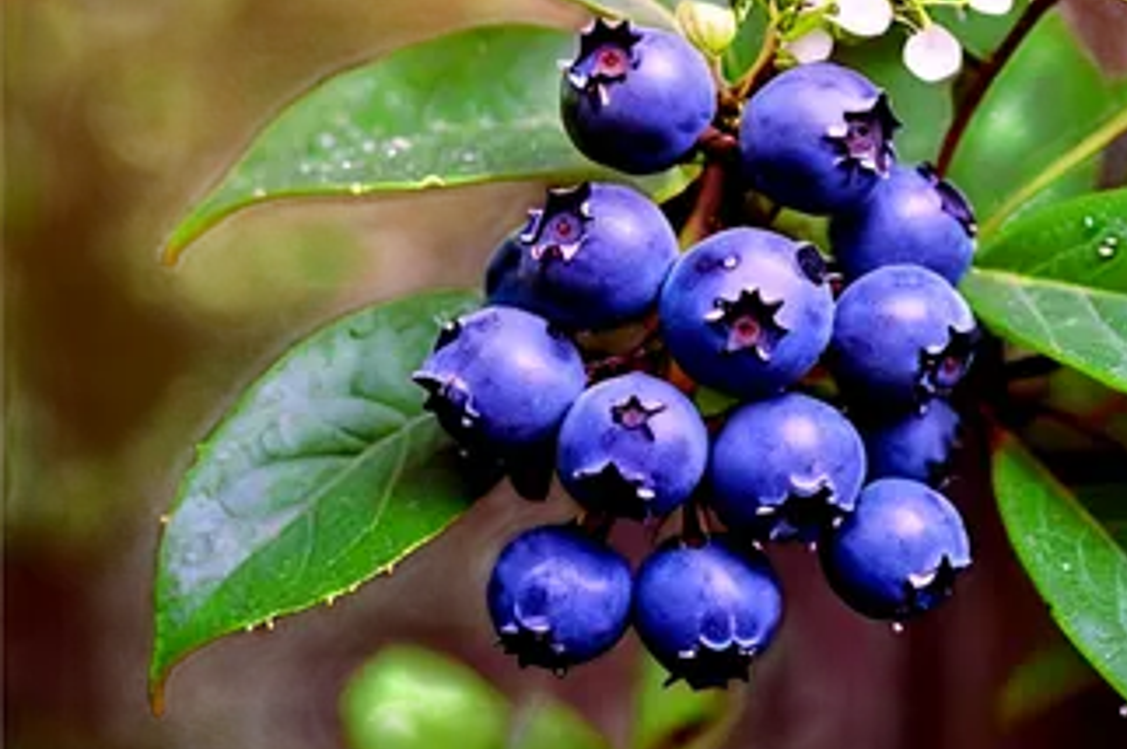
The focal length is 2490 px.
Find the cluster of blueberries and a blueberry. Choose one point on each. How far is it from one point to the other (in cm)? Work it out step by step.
Cluster of blueberries: at (729, 355), depth ~ 17.7 cm
Blueberry: at (586, 257), depth ~ 17.9 cm
Offset in the image plane ~ 1.3 cm
Depth offset = 17.9 - 17.7 = 0.2 cm
Distance = sqrt(offset in the image plane**2 + depth offset**2) = sqrt(1.3**2 + 0.2**2) = 1.3 cm
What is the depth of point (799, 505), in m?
0.179
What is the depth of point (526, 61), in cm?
21.9
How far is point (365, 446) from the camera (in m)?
0.197
